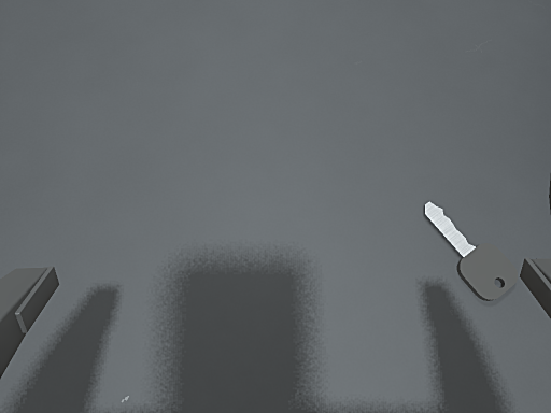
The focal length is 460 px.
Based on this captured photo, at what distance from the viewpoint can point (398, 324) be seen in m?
0.17

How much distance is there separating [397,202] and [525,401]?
8.6 cm

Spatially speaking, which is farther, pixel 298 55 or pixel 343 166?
pixel 298 55

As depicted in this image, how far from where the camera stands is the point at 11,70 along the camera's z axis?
211mm

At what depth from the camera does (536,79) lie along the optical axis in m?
0.22

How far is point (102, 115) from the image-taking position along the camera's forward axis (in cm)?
20.4

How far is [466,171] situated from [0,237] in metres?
0.19

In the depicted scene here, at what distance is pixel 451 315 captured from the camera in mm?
176

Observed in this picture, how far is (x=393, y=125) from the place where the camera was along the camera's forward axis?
0.677ft

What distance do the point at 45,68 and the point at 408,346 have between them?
19.6cm

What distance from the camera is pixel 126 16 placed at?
22.4 centimetres

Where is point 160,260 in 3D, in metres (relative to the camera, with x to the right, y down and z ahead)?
(-0.045, 0.021, 0.181)

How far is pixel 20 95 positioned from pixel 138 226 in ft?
0.28

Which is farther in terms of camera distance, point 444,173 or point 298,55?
point 298,55

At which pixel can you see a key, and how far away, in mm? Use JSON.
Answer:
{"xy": [475, 259], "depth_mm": 182}

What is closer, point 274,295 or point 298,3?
point 274,295

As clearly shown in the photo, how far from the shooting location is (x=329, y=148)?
0.20m

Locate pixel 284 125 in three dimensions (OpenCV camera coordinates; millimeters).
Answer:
(4, -36, 205)
